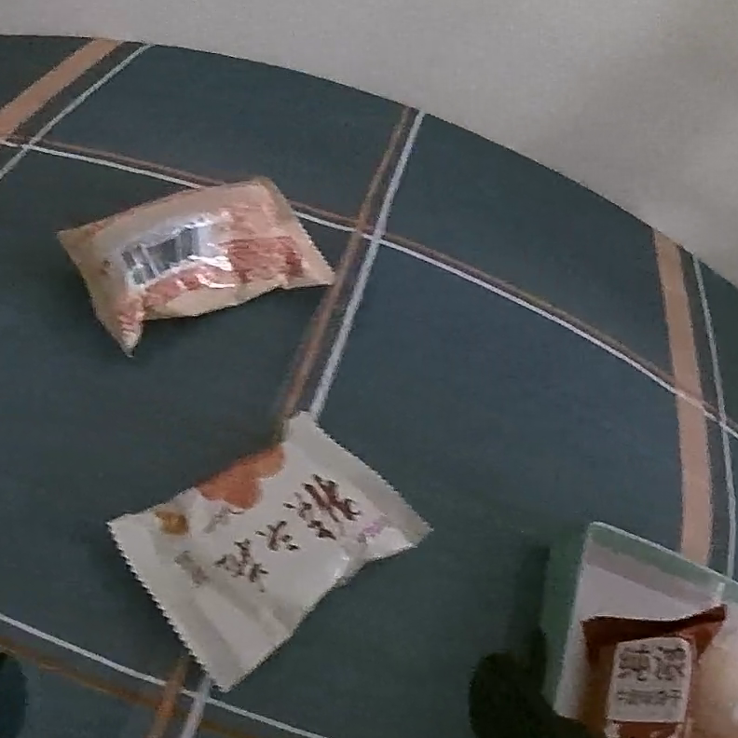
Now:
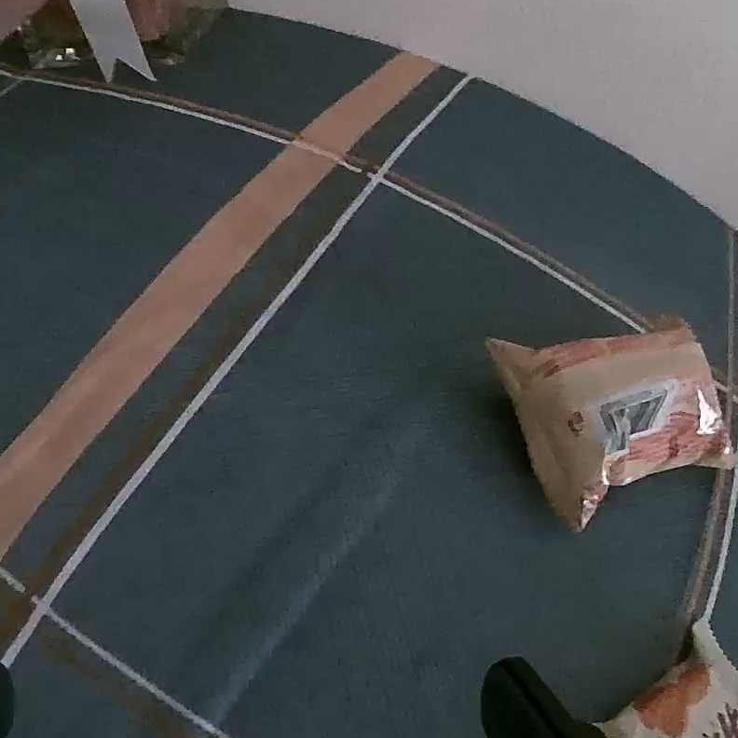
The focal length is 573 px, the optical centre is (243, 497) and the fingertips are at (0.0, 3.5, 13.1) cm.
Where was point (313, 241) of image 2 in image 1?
out of view
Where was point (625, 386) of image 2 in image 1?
[147, 228]
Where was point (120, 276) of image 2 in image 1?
out of view
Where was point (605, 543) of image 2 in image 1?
[181, 364]
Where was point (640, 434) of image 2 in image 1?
[183, 266]
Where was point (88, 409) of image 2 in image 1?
out of view
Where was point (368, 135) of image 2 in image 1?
[34, 115]
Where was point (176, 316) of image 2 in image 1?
out of view
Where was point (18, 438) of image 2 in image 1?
out of view
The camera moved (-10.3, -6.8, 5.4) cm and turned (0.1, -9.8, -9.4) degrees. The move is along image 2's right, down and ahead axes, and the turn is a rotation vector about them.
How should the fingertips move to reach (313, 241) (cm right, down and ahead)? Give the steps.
In image 1: out of view, so can't triangulate
Depth ≈ 21.0 cm
Right of the camera ≈ 2.8 cm
Down from the camera ≈ -10.2 cm
From the fingertips = (right, down, depth) - fingertips = (2.8, -10.2, 21.0) - (0.0, 3.5, 13.1) = (2.8, -13.7, 7.9) cm
Between the fingers? no
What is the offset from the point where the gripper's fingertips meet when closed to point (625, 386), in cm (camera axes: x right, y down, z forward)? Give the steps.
In image 1: (147, 228)
Lens distortion: too large to triangulate
Depth ≈ 14.5 cm
Right of the camera ≈ 11.8 cm
Down from the camera ≈ -3.4 cm
From the fingertips = (right, down, depth) - fingertips = (11.8, -3.4, 14.5) - (0.0, 3.5, 13.1) = (11.8, -6.9, 1.4) cm
Between the fingers? no
